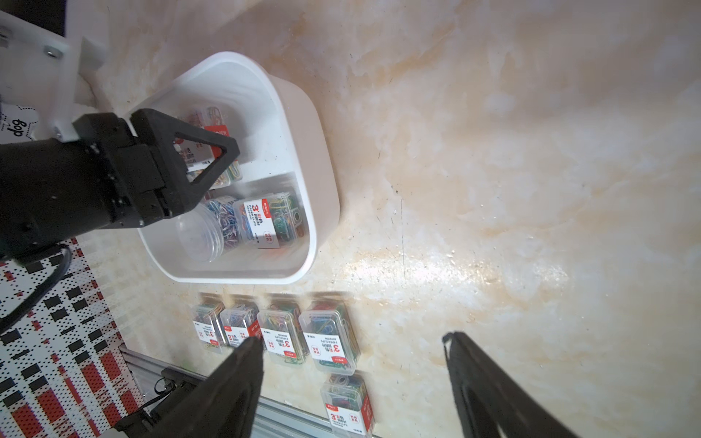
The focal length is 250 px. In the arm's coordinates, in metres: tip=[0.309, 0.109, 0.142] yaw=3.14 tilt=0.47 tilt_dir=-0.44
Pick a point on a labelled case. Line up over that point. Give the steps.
Labelled case: pixel (269, 220)
Where the gripper would land: (419, 239)
Offset right in the image ~ -0.142 m
Offset up in the image ~ 0.005 m
Image right, in the arm's axes = (cos(yaw), sin(yaw)) = (cos(3.14), sin(3.14)) = (-1.000, 0.002)
Image up, in the arm's axes = (-sin(yaw), cos(yaw)) = (-0.002, -1.000)
Move = offset right * image right + offset up * image up = -0.142 * (-1.000, 0.002) + 0.005 * (-0.002, -1.000) = (0.142, -0.005) m
Goal = tip + move = (0.309, 0.109) + (0.142, -0.005) = (0.451, 0.104) m
Length of the move = sqrt(0.142**2 + (-0.005)**2) = 0.142 m
Lined up before moving (within 0.02 m)? 0.142 >= 0.02, so no
